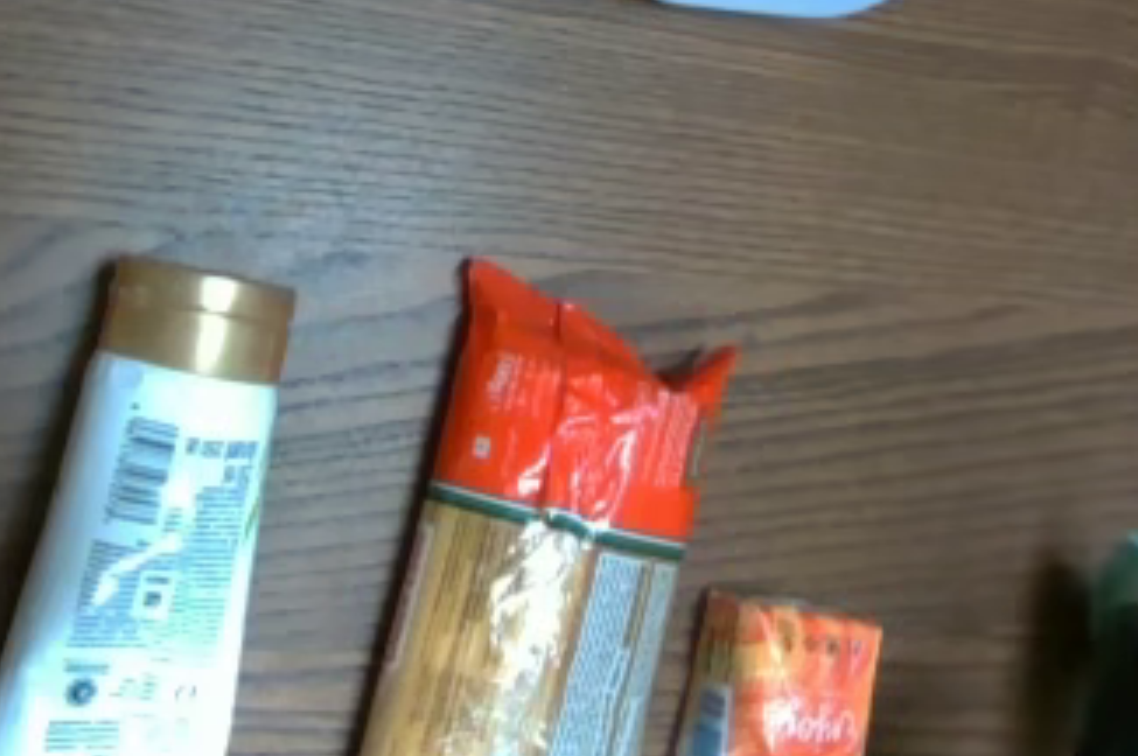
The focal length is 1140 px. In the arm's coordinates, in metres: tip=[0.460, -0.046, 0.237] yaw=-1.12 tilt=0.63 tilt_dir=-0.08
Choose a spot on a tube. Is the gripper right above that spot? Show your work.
Tube: at (99, 747)
Spot straight below the gripper: (172, 461)
Gap right in the image ≈ -0.015 m
Gap up in the image ≈ -0.073 m
Image right, in the arm's axes = (cos(yaw), sin(yaw)) = (cos(-1.12), sin(-1.12)) = (0.436, -0.900)
Image up, in the arm's axes = (-sin(yaw), cos(yaw)) = (0.900, 0.436)
Move = gap right * image right + gap up * image up = -0.015 * (0.436, -0.900) + (-0.073) * (0.900, 0.436) = (-0.072, -0.018) m
New position = tip + move = (0.460, -0.046) + (-0.072, -0.018) = (0.388, -0.064) m
Length of the move = sqrt((-0.072)^2 + (-0.018)^2) = 0.074 m
Lined up (within 0.02 m)? 0.074 >= 0.02, so no
